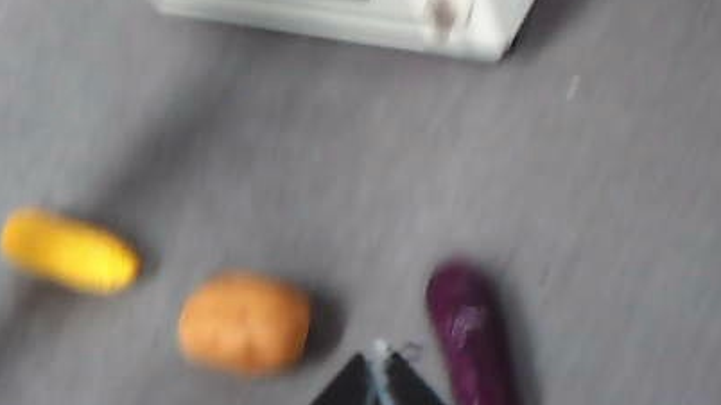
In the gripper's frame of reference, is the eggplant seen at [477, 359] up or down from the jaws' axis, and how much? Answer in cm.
down by 17.0 cm

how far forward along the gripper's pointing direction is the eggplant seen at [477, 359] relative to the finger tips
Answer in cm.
28.3 cm

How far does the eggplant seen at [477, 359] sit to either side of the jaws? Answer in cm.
right by 5.6 cm

